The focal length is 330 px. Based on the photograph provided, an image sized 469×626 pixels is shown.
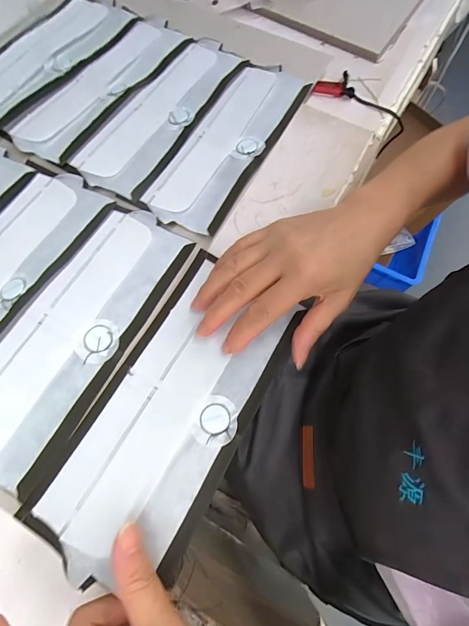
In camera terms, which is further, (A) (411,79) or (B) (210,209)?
(A) (411,79)

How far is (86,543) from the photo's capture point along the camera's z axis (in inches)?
8.30

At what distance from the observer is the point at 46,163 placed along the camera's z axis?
1.074 ft

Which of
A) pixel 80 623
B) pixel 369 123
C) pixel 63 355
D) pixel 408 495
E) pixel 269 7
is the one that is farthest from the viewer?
pixel 269 7

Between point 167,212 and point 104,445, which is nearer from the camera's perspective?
point 104,445

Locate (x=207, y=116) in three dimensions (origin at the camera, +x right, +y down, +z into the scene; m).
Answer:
(-0.028, -0.206, 0.347)

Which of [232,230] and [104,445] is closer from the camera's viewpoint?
[104,445]

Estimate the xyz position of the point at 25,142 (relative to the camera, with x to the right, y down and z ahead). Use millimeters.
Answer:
(-211, -173, 334)

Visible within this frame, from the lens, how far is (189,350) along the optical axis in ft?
0.866

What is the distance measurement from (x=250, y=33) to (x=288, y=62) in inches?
2.32

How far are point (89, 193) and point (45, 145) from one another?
0.078 meters

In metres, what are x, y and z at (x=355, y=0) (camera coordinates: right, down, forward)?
(0.221, -0.573, 0.607)

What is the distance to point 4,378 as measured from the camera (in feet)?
0.824

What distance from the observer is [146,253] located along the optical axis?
0.969ft

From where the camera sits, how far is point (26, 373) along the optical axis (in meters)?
0.254

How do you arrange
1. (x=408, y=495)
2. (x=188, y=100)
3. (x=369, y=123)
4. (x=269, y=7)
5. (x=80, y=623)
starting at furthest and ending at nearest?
(x=269, y=7)
(x=369, y=123)
(x=188, y=100)
(x=408, y=495)
(x=80, y=623)

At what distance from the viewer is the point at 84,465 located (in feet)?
0.753

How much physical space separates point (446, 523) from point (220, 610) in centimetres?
20.3

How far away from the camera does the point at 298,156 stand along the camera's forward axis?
34.0 cm

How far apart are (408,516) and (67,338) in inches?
10.86

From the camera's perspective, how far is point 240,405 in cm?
25.0

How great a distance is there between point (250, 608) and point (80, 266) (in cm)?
36.4

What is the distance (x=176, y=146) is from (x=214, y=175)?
56mm
